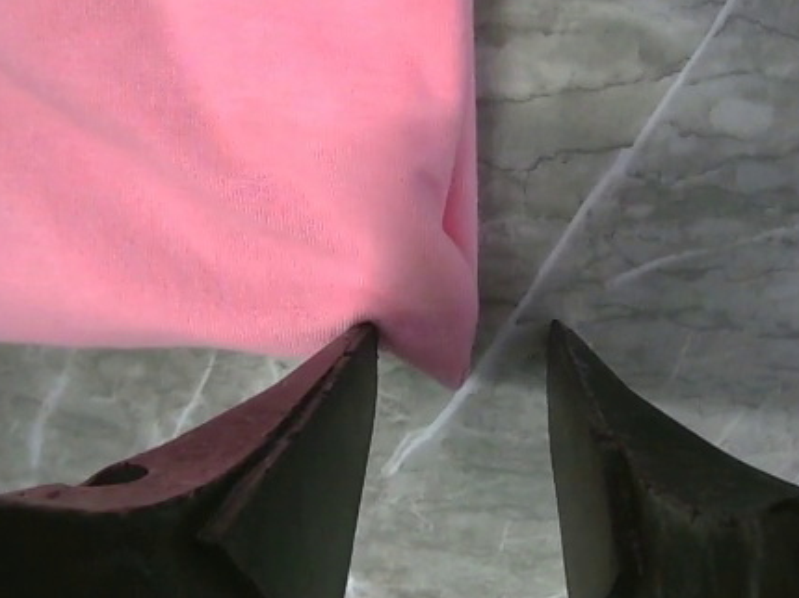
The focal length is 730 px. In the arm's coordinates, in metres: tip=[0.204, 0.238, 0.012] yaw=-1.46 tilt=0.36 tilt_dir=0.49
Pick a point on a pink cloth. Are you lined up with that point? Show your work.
Pink cloth: at (175, 91)
Spot straight below the gripper: (458, 347)
Gap right in the picture ≈ -0.045 m
Gap up in the picture ≈ 0.053 m
Picture right, in the arm's axes = (cos(yaw), sin(yaw)) = (cos(-1.46), sin(-1.46)) = (0.111, -0.994)
Picture up, in the arm's axes = (-sin(yaw), cos(yaw)) = (0.994, 0.111)
Move = gap right × picture right + gap up × picture up = -0.045 × (0.111, -0.994) + 0.053 × (0.994, 0.111) = (0.048, 0.051) m
Goal = tip + move = (0.204, 0.238) + (0.048, 0.051) = (0.252, 0.289) m
Distance to move = √(0.048² + 0.051²) = 0.070 m
Lined up (within 0.02 m)? 0.070 ≥ 0.02, so no
